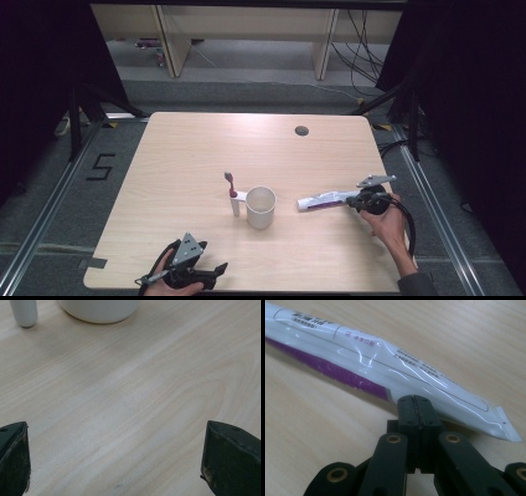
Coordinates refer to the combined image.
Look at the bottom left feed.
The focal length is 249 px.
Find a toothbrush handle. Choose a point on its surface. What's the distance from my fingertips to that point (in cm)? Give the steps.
Where the fingertips would meet: at (118, 434), depth: about 11.4 cm
Toothbrush handle: at (22, 302), depth: about 17.0 cm
Ahead = object depth - fingertip depth = 17.0 - 11.4 = 5.6 cm
Right of the fingertips: about -6.1 cm
Down from the fingertips: about -8.7 cm
Distance = sqrt(ahead^2 + right^2 + down^2) = sqrt(5.6^2 + (-6.1)^2 + (-8.7)^2) = 12.0 cm
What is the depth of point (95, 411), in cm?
15.4
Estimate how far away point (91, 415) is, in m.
0.15
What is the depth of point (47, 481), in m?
0.13
